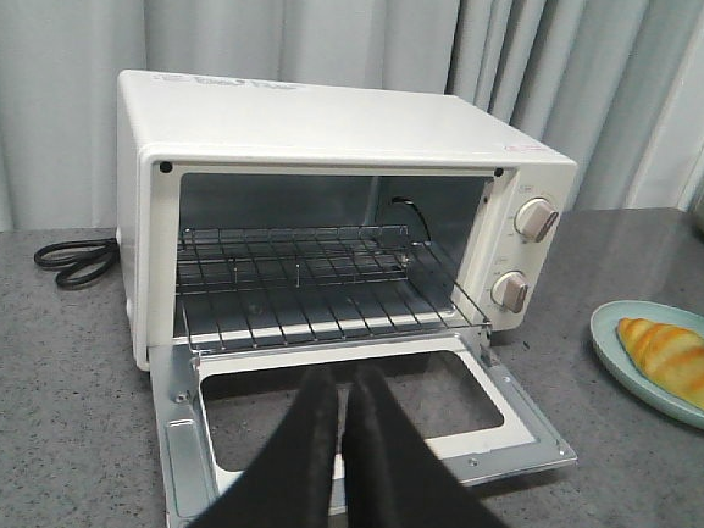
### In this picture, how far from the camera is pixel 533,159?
48.5 centimeters

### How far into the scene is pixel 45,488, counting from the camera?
39.0 centimeters

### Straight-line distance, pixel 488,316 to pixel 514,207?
10.8 centimeters

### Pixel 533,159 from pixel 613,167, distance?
58.4 centimeters

